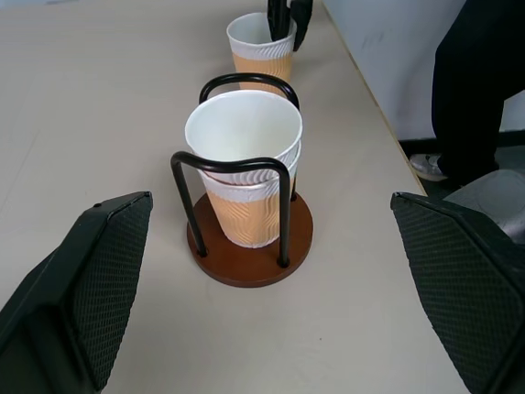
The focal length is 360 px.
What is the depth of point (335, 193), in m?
0.31
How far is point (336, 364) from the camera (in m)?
0.23
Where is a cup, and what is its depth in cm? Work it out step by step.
Location: (257, 54)
Opposite edges: (230, 42), (292, 49)
Span in pixels = sqrt((292 - 230)^2 + (49 - 42)^2) = 62 px
Actual span ≈ 6.8 cm
Depth = focal length * actual span / span in pixels = 360 * 6.8 / 62 = 39.5 cm
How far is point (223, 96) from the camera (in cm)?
24.0
